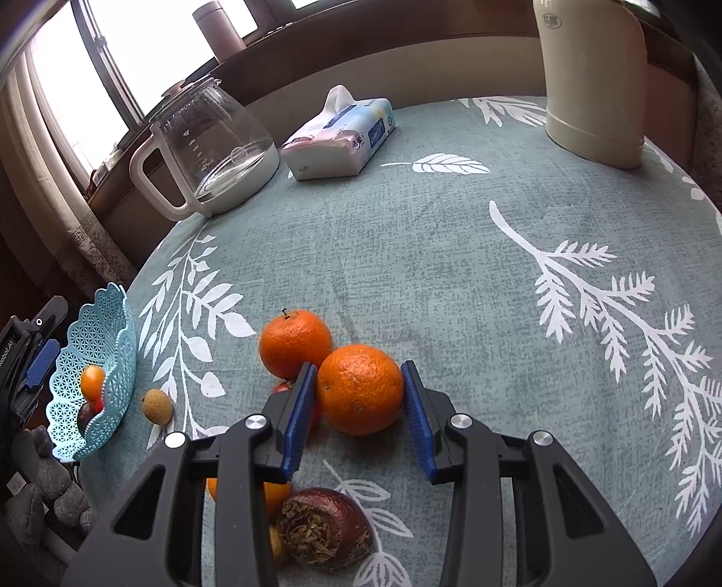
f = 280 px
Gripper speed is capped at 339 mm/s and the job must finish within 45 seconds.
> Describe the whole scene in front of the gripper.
A dark gripper with blue pads is closed around an orange fruit above a table with a grey-green, leaf-patterned cloth. More fruit lies nearby, and a light blue openwork basket on the left holds a few small items. A glass jug, a pack of tissues and a tall cream container stand towards the back, near a window.
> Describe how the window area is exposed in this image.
Overexposed, nearly pure white
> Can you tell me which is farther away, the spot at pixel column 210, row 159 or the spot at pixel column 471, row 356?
spot at pixel column 210, row 159
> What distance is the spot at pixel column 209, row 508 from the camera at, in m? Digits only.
0.114
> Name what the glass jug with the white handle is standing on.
The cloth-covered table
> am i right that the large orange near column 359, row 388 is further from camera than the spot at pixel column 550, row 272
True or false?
False.
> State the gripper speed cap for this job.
339 mm/s
